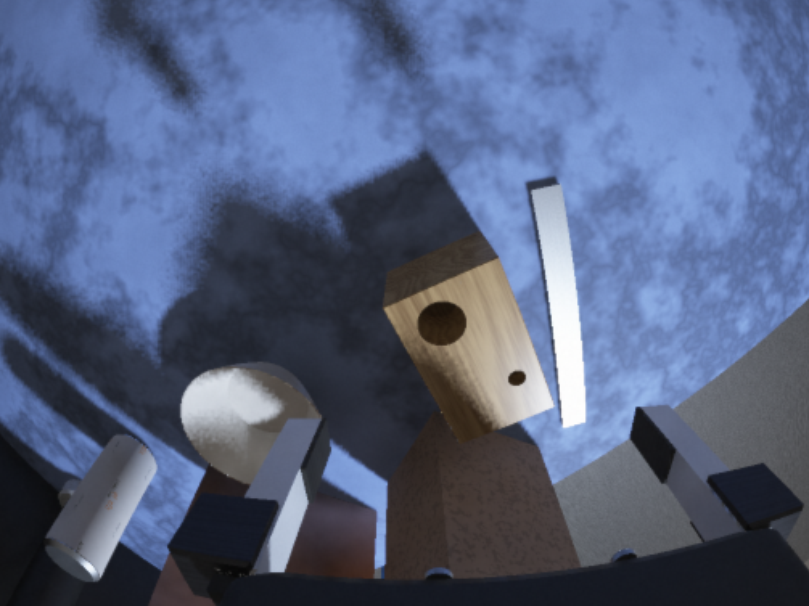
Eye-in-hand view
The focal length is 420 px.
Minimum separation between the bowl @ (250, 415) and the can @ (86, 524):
93 mm
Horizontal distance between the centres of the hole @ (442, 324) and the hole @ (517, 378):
54 mm
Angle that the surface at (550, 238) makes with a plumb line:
90°
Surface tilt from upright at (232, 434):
28°
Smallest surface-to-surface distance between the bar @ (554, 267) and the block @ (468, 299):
17 mm
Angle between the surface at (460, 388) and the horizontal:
0°
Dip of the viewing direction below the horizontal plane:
67°
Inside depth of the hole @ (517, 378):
12 mm
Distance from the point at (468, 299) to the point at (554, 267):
79 mm
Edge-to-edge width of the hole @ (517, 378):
10 mm
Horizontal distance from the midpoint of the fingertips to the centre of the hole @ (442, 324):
9 mm
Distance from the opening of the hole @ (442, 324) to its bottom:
35 mm
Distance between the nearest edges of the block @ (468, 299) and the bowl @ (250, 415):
71 mm
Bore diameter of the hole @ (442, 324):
25 mm
